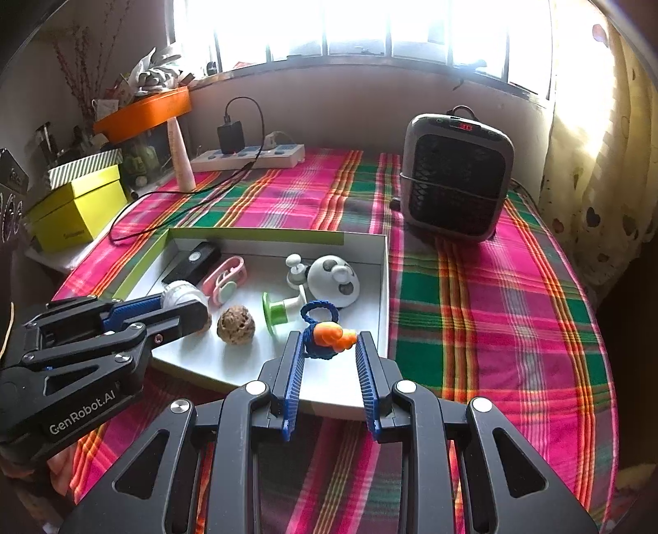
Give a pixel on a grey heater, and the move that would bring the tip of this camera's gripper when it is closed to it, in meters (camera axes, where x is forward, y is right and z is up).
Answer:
(457, 177), offset (0.081, 0.126, 0.133)

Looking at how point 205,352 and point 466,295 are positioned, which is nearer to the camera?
point 205,352

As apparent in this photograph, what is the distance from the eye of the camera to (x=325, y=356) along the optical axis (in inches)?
4.70

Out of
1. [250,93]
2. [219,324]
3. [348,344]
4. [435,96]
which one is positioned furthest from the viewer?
[250,93]

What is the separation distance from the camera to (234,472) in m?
0.044

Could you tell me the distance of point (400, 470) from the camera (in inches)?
4.50

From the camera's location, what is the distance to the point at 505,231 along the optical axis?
10.93 inches

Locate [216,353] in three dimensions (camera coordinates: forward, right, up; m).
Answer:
(0.176, -0.085, -0.060)

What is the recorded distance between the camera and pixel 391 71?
1.277 ft

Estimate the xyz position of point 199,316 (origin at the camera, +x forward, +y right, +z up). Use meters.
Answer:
(0.130, -0.073, -0.023)

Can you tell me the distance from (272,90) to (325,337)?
0.591 metres

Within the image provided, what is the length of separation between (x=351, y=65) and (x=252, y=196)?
1.221ft

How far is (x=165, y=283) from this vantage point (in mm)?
200

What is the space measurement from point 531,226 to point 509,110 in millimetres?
320

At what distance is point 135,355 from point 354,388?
0.131 meters

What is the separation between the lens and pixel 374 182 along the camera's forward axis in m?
0.369

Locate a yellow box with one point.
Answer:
(78, 210)

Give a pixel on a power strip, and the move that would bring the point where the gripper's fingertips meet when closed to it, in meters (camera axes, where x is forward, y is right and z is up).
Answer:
(251,156), offset (0.298, -0.144, 0.262)

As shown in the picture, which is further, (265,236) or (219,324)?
(265,236)

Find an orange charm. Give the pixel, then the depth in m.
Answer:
[329,335], 0.112 m

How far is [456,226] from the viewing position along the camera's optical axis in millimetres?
243
